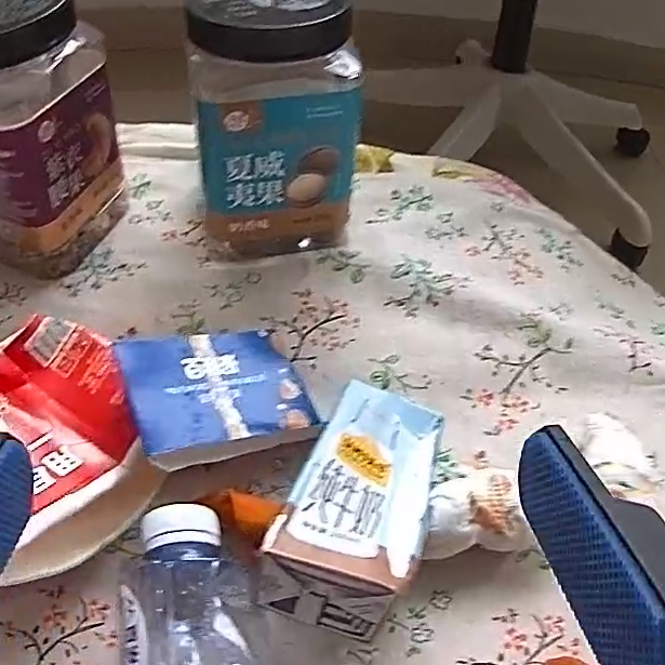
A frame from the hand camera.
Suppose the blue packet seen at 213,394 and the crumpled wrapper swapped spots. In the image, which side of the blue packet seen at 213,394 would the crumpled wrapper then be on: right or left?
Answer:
left
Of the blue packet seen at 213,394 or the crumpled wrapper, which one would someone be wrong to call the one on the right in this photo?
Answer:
the blue packet
